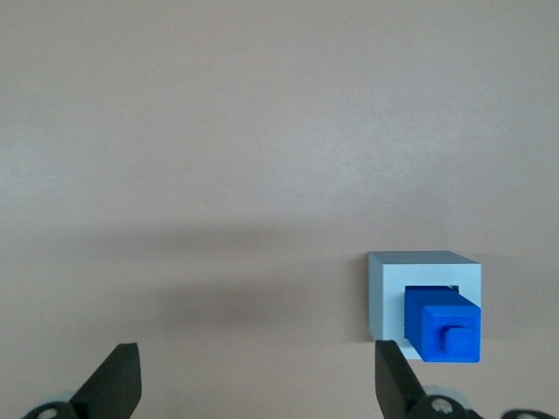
What's the depth of the spot at <302, 37> in this frame? Don't use digits. -> Forty-four centimetres
What is the depth value of the spot at <548, 339>? Don't use digits. -> Forty-four centimetres
How far away does the spot at <306, 411> sit from the point where this was shot? Don't use digits. -> Forty-six centimetres
The spot at <548, 339> from the spot at <541, 165>, distance? Don't use digits. -> Twenty centimetres
Is the spot at <550, 269> nearer than 29 centimetres to the camera or not? (Y/N) -> N
What is the distance between the camera and the spot at <361, 247>? Don't use digits. -> Forty-five centimetres
Give me the range from the camera to the spot at <297, 242>. Don't use digits. -> Forty-five centimetres
Find the distance between the spot at <541, 165> and the camera. Don't use digits. -> Forty-three centimetres
